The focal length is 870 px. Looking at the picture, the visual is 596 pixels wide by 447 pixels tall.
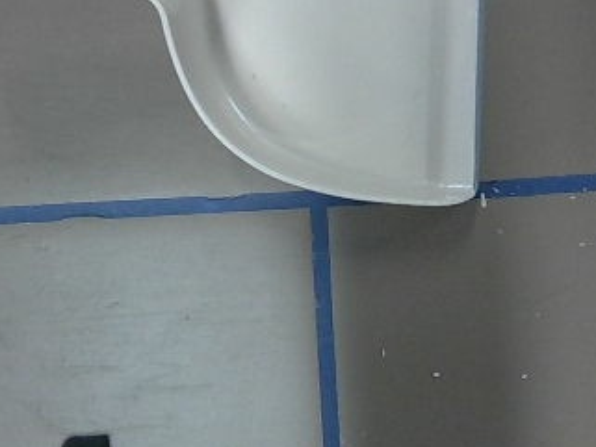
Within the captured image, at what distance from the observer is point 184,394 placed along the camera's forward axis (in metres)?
0.500

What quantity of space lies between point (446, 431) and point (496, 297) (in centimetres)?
8.3

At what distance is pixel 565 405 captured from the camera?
496 millimetres

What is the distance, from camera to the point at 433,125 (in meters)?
0.478

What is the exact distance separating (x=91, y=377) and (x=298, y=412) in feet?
0.394

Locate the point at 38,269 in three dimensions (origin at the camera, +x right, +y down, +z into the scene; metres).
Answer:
(-0.147, 0.026, 0.494)

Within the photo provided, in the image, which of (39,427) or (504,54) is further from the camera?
(39,427)

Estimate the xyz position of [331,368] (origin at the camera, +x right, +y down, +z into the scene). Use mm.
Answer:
(19, 83, 497)

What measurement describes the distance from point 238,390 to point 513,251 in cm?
17.5

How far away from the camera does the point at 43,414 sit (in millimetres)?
504

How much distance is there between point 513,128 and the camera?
47.8cm

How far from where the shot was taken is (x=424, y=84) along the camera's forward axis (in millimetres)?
476

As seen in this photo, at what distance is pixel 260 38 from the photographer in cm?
47.5

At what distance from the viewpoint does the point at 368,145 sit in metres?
0.480

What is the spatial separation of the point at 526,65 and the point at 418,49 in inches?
2.36

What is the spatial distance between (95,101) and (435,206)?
19.7 cm

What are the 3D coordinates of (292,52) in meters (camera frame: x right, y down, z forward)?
(-0.003, -0.093, 0.476)

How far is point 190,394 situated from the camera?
50.0 cm

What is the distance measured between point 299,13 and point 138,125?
0.354ft
